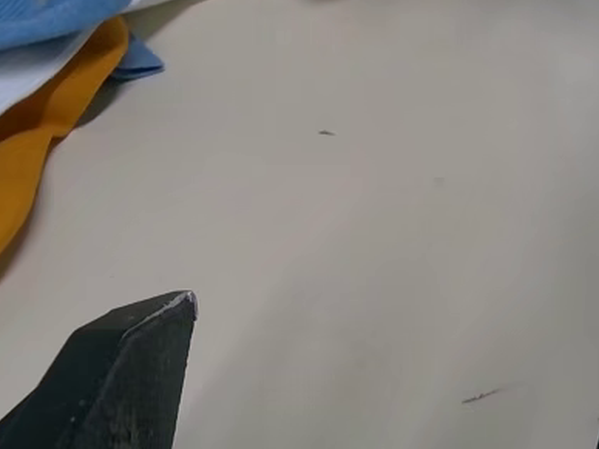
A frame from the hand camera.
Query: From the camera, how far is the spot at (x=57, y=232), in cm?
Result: 25.0 centimeters
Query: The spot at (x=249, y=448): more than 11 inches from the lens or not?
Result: no
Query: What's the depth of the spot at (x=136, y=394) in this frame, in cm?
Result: 7.7 centimeters
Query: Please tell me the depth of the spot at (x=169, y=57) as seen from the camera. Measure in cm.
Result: 34.6 centimeters
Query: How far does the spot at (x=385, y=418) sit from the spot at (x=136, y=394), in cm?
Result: 13.5 centimeters
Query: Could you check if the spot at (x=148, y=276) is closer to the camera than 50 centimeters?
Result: yes
